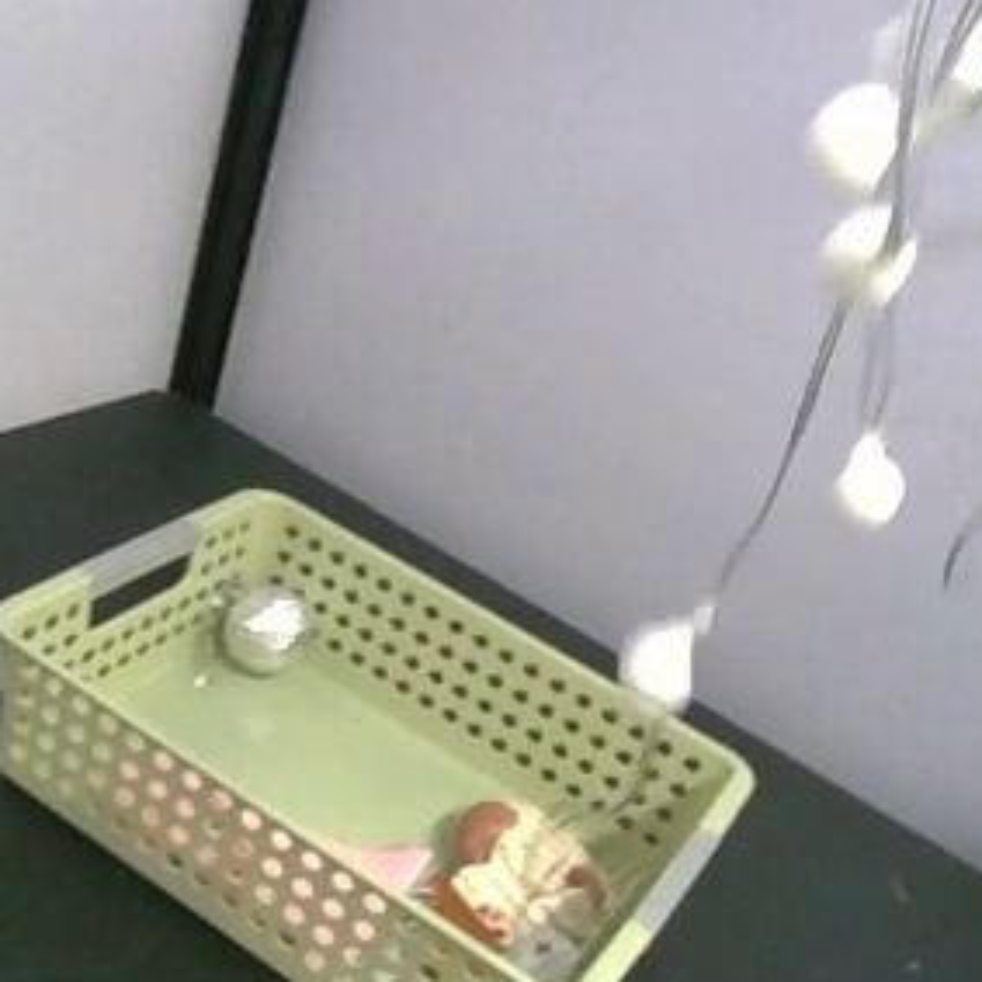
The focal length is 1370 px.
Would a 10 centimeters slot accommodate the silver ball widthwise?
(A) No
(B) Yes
B
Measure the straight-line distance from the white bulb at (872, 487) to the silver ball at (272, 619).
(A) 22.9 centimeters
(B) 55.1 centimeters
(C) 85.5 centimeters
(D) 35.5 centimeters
D
